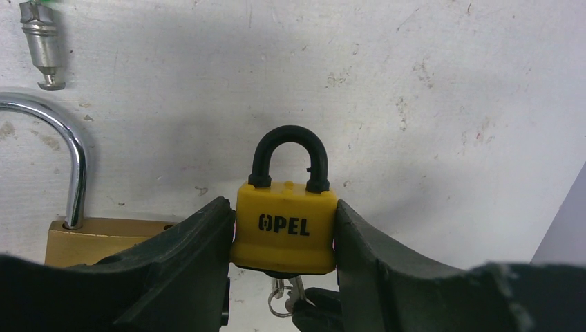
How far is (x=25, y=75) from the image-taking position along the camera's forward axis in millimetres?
128

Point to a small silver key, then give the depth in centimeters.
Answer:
(296, 290), 15.9 centimeters

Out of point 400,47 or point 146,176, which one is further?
point 400,47

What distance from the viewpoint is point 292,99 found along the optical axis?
0.186 m

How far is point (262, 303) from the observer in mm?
249

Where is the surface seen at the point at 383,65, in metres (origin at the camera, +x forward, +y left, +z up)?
(0.205, -0.063, 0.072)

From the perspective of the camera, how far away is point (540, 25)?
0.256 meters

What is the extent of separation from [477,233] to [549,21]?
0.229m

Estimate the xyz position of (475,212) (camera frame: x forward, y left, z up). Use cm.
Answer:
(33.7, -20.9, -4.9)

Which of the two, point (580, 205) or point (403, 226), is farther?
point (580, 205)

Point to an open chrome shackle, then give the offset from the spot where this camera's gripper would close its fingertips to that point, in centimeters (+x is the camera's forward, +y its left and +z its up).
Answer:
[74, 162], offset (-1.0, 9.7, 2.0)

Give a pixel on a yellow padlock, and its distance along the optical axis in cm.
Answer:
[285, 232], 12.5 cm

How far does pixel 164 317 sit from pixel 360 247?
2.18 inches

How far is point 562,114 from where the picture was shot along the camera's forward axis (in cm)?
33.1

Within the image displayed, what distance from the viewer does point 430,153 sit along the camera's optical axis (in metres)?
0.263

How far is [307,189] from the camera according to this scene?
0.132m

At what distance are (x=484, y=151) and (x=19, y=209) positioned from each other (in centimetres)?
36.2

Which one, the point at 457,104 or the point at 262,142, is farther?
the point at 457,104

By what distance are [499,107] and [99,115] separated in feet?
1.052

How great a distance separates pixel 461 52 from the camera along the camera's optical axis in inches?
9.06
